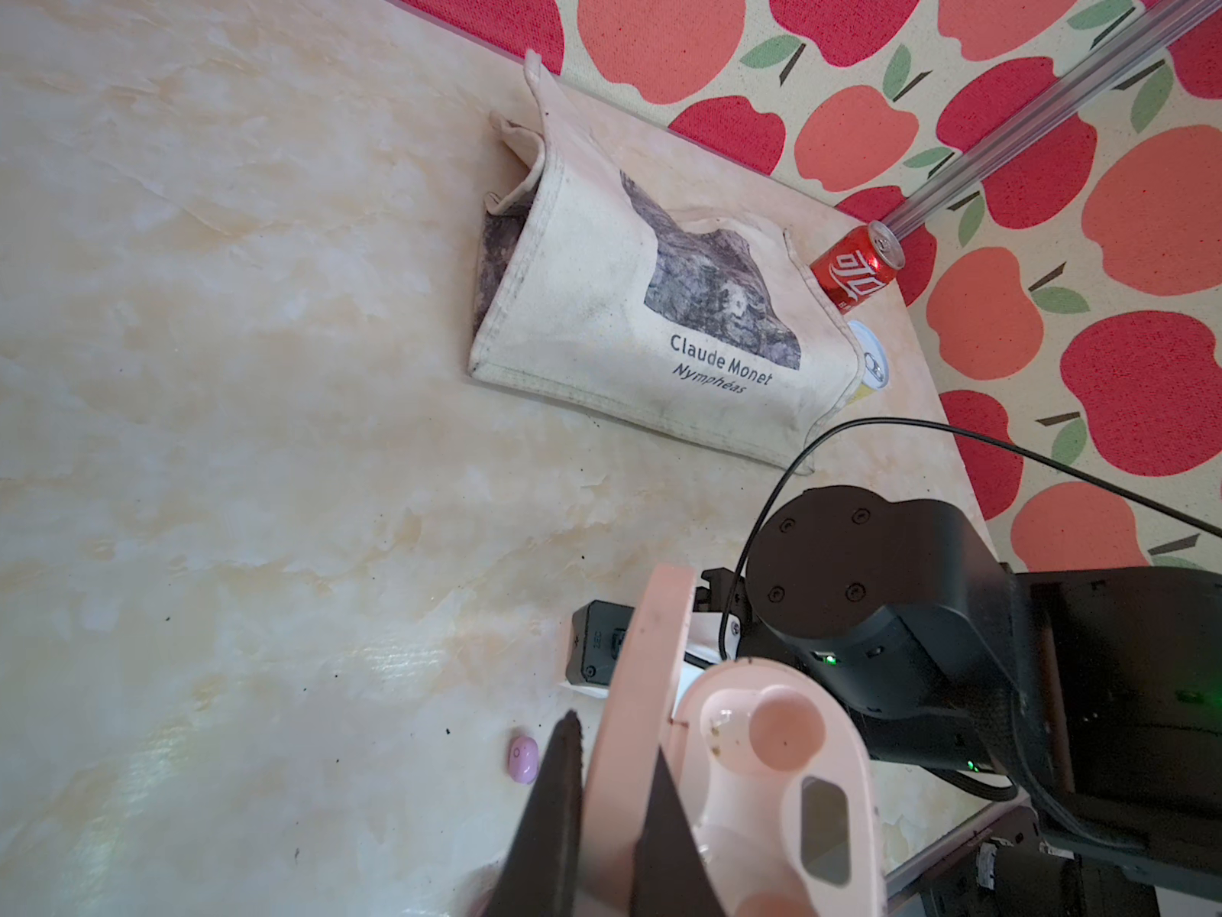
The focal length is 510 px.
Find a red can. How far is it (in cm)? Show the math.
Position in the image: (859, 265)
Endpoints: (841, 239), (879, 289)
Span in pixels = √((879 − 841)² + (289 − 239)²) = 63 px
Actual span ≈ 6.2 cm
Depth = focal length × actual span / span in pixels = 510 × 6.2 / 63 = 50.2 cm
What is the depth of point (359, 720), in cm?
26.2
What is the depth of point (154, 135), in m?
0.31
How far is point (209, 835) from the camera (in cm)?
22.2
